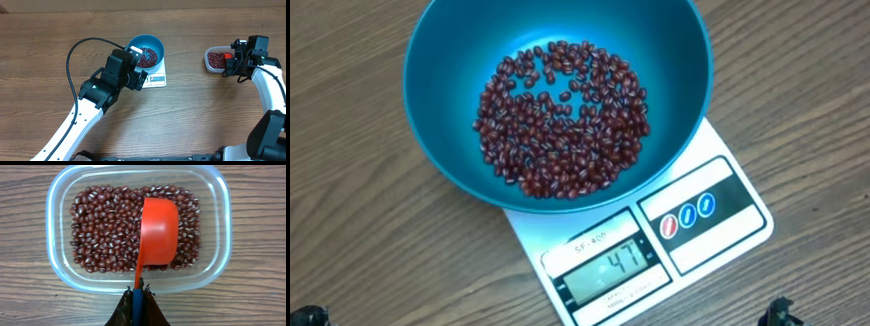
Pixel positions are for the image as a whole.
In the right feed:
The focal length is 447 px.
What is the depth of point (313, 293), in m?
0.317
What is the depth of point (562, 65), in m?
0.305
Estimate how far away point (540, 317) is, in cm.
29.8
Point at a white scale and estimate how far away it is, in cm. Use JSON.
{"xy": [700, 223], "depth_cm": 29.0}
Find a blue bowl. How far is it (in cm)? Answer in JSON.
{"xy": [454, 65], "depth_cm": 28.5}
